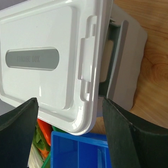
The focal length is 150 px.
1. lateral offset of the lid at (42, 59) from the gripper fingers, in millimeters?
42 mm to the left.
2. Give me the depth of the lid at (42, 59). In millimeters, please.
259 mm.
